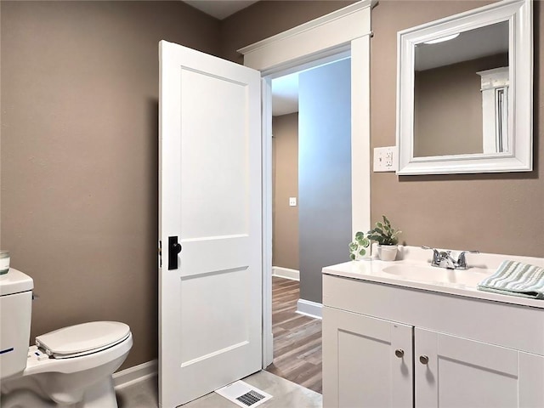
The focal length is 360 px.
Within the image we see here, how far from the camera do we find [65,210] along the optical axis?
1.92 m

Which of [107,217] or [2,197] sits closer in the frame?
[2,197]

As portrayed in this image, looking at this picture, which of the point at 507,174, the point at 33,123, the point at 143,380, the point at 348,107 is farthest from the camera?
the point at 348,107

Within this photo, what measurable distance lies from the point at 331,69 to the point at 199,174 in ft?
6.43

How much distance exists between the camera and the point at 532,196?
1458 mm

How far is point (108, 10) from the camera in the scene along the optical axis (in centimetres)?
206

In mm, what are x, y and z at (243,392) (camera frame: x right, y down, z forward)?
(-169, 1115, 2127)

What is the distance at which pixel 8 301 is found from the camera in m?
1.40

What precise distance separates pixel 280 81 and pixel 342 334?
10.3 ft

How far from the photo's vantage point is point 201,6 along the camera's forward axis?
249cm

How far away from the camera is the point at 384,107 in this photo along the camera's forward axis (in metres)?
1.84

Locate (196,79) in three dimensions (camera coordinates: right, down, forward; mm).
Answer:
(-435, -721, 2078)

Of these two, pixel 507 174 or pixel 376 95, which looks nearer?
pixel 507 174

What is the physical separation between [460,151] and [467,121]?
0.14 m

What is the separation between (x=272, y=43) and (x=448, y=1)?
1068 millimetres

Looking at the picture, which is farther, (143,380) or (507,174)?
(143,380)

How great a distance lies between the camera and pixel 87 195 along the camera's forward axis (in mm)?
2004

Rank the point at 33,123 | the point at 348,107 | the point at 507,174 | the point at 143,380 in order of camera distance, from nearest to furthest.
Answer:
the point at 507,174 → the point at 33,123 → the point at 143,380 → the point at 348,107

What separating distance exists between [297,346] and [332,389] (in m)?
1.33

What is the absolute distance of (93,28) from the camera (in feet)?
6.61

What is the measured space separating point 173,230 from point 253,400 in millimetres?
1059

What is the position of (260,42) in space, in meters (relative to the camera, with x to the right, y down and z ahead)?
(-0.08, -1.08, 2.40)

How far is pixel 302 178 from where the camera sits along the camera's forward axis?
3.66m
